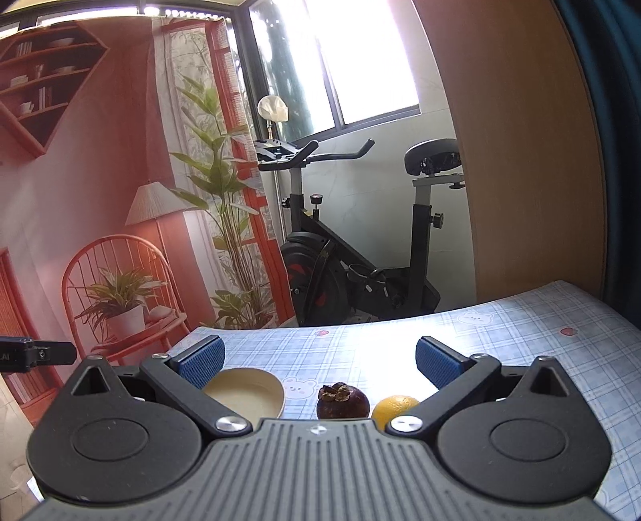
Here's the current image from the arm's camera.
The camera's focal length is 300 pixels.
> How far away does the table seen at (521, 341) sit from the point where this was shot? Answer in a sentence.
It's roughly 36.2 cm from the lens.
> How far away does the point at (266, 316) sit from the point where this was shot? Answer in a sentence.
It's roughly 126.0 cm from the lens.
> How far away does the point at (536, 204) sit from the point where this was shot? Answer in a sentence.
It's roughly 46.9 cm from the lens.
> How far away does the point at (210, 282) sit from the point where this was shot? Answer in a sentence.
It's roughly 107.7 cm from the lens.
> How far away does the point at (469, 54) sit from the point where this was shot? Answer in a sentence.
It's roughly 43.4 cm from the lens.
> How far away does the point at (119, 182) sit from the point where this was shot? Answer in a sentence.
It's roughly 80.1 cm from the lens.
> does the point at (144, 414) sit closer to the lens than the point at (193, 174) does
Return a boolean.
True
